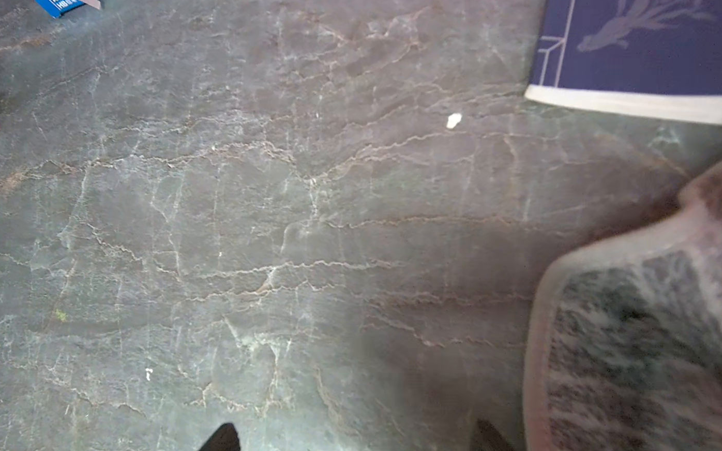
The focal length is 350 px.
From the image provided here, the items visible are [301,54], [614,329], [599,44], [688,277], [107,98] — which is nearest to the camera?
[688,277]

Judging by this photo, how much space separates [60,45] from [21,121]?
5.6cm

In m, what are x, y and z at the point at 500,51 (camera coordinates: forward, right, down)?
(0.165, 0.063, -0.073)

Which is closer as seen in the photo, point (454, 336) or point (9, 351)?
point (454, 336)

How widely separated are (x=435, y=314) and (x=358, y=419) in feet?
0.166

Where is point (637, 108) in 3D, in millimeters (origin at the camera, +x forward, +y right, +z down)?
(140, 107, -42)

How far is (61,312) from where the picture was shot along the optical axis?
186mm

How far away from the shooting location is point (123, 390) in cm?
16.4

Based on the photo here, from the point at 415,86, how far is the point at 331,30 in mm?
57

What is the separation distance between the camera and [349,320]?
14.8 cm

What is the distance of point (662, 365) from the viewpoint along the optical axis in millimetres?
115

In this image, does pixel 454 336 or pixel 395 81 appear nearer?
pixel 454 336

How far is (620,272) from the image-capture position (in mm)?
107

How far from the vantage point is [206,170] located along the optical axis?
7.35 inches

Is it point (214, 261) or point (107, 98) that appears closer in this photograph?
point (214, 261)

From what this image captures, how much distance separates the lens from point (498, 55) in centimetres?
16.5

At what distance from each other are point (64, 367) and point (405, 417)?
18.0cm

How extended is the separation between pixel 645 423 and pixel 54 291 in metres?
0.280

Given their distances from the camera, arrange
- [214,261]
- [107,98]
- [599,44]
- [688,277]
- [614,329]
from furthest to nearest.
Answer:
[107,98]
[214,261]
[599,44]
[614,329]
[688,277]

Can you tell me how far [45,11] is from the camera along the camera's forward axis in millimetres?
257

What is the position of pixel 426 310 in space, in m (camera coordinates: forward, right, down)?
(0.143, 0.027, 0.033)

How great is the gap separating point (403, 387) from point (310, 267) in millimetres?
62

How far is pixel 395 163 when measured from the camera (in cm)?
16.3
